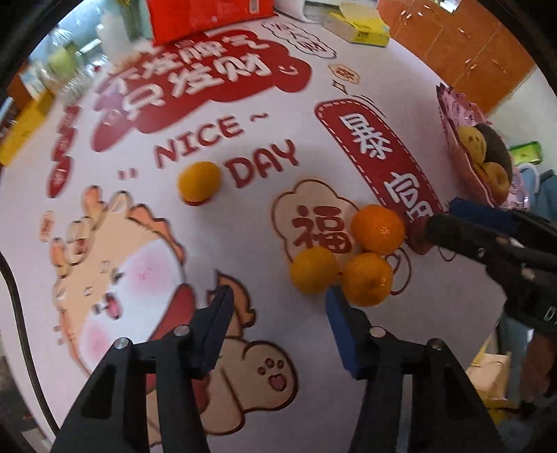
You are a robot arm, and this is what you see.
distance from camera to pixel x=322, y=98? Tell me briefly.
22.2 centimeters or so.
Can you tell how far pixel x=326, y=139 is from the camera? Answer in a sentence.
It's about 20.3 centimeters away.
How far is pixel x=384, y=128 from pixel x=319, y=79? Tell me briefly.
Best guess: 11.3 centimeters.
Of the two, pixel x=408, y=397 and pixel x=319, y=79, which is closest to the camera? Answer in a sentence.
That would be pixel x=408, y=397.
